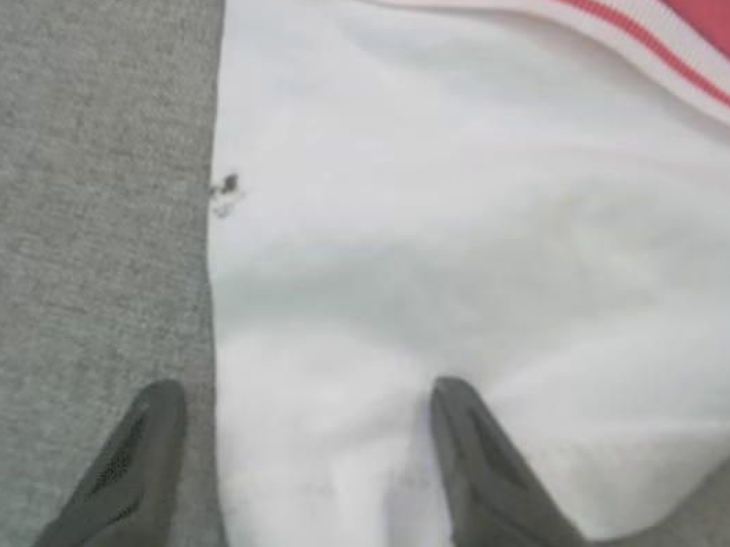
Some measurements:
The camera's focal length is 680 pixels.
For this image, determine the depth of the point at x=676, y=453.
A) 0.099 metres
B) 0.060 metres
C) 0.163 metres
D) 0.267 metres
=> A) 0.099 metres
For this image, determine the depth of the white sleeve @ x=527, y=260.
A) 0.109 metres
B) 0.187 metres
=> A) 0.109 metres
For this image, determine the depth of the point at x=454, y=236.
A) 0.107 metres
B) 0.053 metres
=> A) 0.107 metres
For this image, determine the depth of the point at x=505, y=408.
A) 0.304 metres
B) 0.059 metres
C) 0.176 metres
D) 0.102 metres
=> D) 0.102 metres
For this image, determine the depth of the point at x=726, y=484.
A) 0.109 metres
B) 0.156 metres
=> A) 0.109 metres
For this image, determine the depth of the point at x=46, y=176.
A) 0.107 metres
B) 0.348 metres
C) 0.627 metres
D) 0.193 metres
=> A) 0.107 metres
